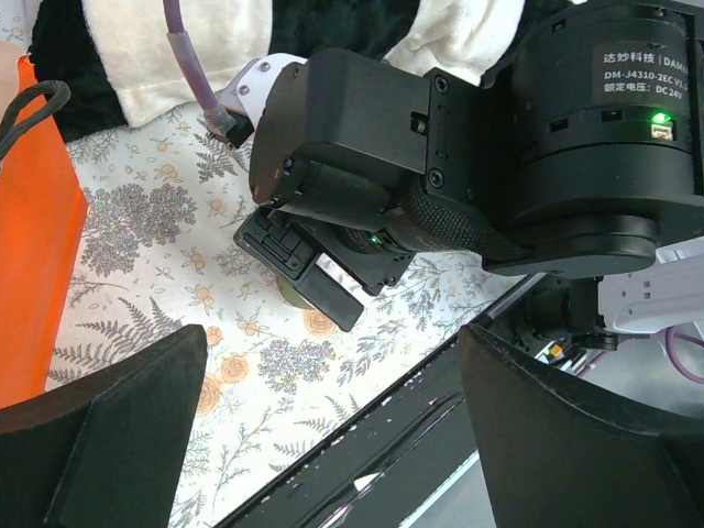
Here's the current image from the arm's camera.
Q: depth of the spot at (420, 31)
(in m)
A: Its depth is about 0.495 m.
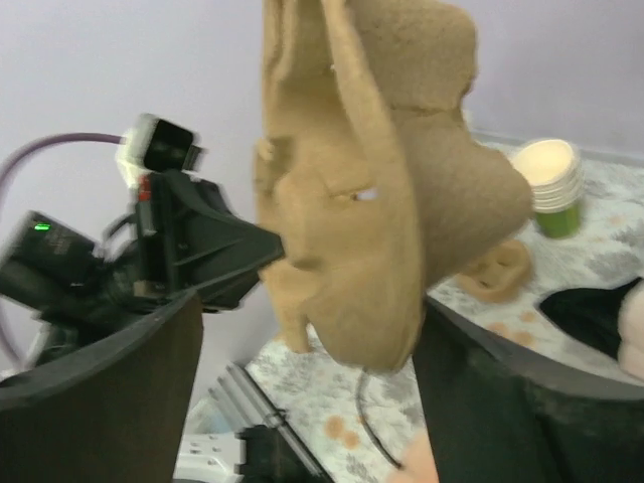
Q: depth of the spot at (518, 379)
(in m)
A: Its depth is about 0.075 m.
